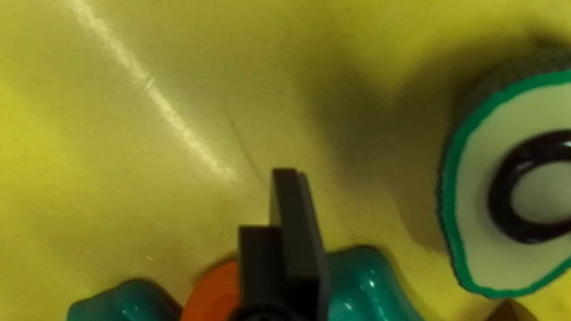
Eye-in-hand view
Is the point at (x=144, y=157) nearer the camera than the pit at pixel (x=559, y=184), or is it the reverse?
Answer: pit at pixel (x=559, y=184)
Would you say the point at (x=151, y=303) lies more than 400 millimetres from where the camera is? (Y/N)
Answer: N
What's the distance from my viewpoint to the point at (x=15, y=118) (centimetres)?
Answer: 17.5
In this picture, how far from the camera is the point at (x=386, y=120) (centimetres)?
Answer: 17.3
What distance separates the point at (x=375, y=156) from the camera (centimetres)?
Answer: 17.9
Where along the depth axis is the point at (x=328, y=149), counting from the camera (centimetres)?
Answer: 17.8
